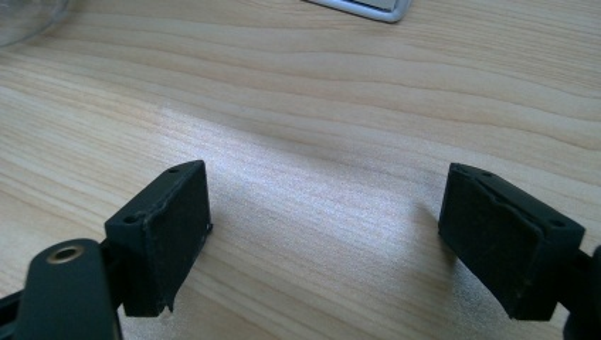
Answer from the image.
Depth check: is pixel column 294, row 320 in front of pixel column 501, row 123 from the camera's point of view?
yes
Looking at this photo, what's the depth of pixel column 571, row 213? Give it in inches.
4.2
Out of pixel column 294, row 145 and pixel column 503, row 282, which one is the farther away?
pixel column 294, row 145
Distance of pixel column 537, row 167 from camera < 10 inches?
yes
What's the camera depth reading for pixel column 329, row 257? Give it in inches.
3.9
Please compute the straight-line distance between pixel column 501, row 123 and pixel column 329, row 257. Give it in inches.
3.5
